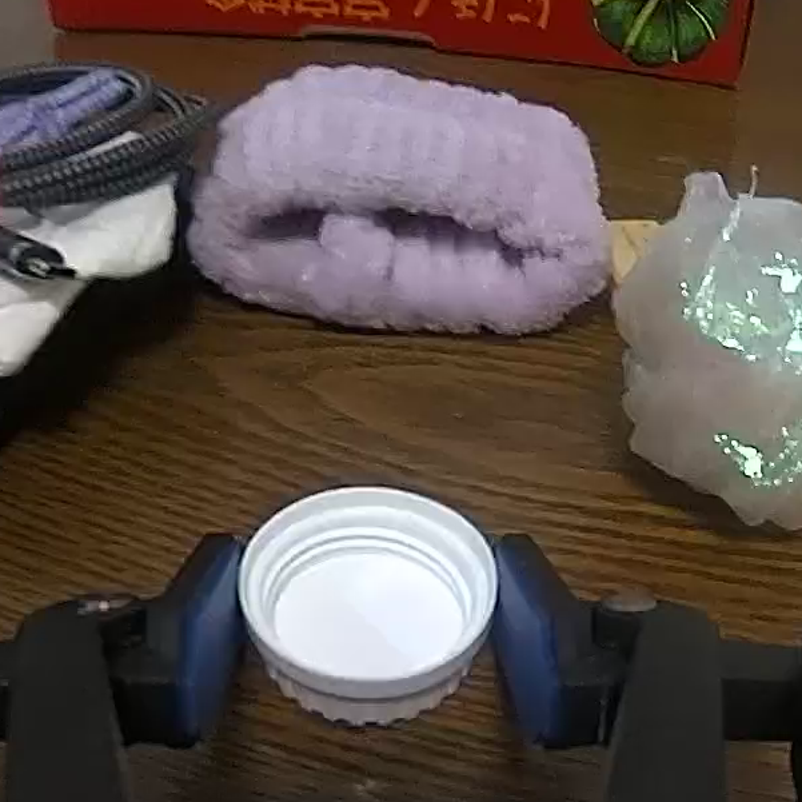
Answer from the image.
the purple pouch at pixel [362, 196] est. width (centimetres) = 6.4
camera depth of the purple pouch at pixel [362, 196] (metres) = 0.227
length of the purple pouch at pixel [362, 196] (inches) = 3.8
